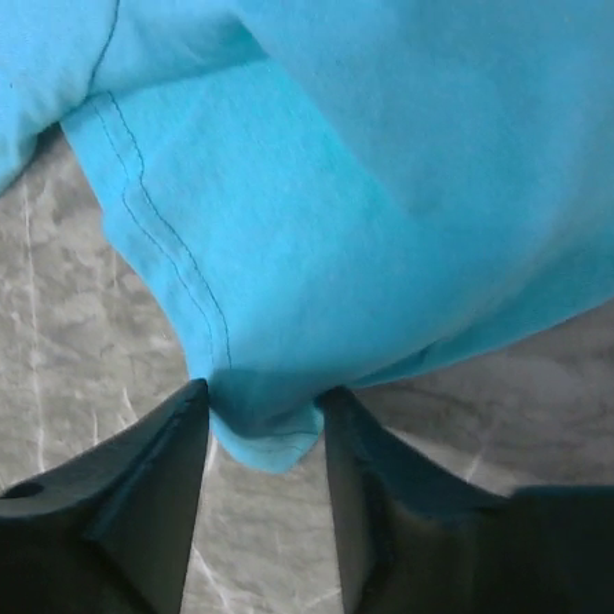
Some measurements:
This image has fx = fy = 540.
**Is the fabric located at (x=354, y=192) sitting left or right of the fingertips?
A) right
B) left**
A

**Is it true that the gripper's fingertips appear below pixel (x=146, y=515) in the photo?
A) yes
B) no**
B

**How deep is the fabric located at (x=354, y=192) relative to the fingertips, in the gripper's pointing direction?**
16 mm

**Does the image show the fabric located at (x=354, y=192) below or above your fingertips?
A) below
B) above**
B

